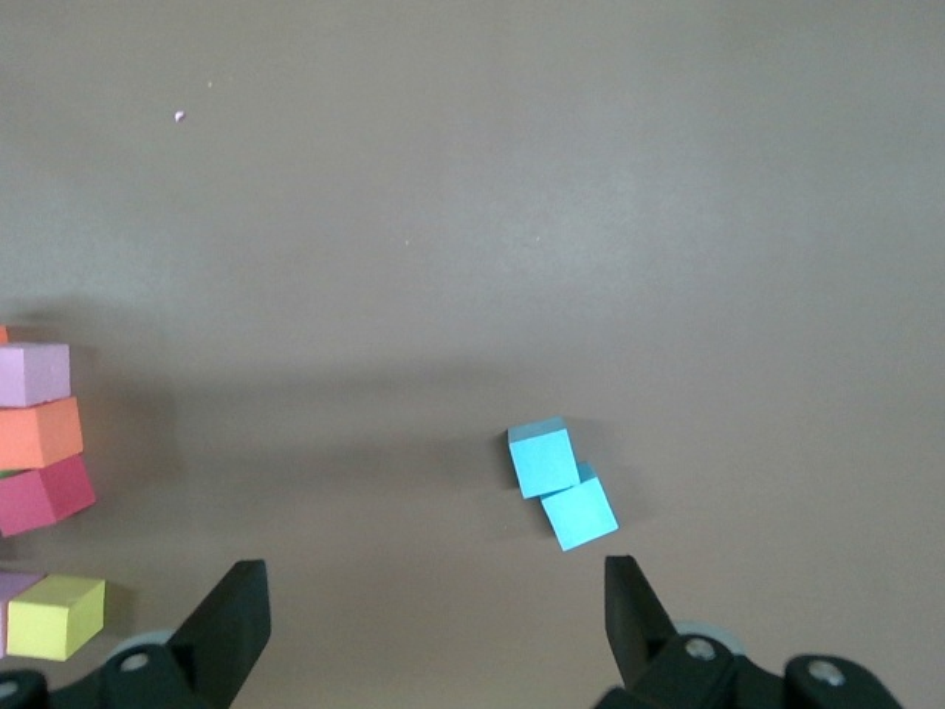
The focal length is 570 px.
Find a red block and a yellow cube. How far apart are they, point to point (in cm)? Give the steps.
Red block: at (37, 498), depth ≈ 58.2 cm
Yellow cube: at (56, 613), depth ≈ 59.7 cm
Difference in the image plane ≈ 12.5 cm
Depth difference = 59.7 - 58.2 = 1.5 cm
Distance = √(difference in the image plane² + depth difference²) = √(12.5² + 1.5²) = 12.6 cm
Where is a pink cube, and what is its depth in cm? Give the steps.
Position in the image: (34, 370)
Opposite edges: (35, 343), (35, 403)
Span in the image = 403 - 343 = 60 px
Real span ≈ 6.4 cm
Distance = focal length · real span / span in the image = 570 · 6.4 / 60 = 60.8 cm
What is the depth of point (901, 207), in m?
0.581
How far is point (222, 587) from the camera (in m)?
0.153
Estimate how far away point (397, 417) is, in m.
0.623
